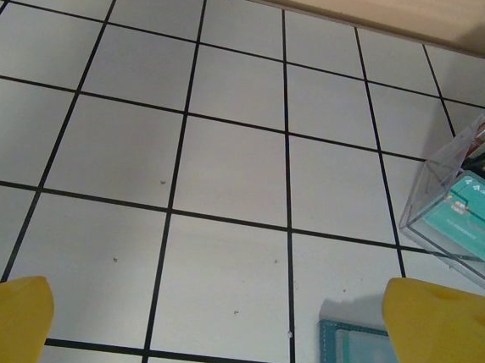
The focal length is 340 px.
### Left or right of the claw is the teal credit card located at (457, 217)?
Right

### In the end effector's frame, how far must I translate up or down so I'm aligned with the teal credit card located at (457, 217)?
0.087m down

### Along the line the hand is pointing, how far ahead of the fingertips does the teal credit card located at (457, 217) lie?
0.169m

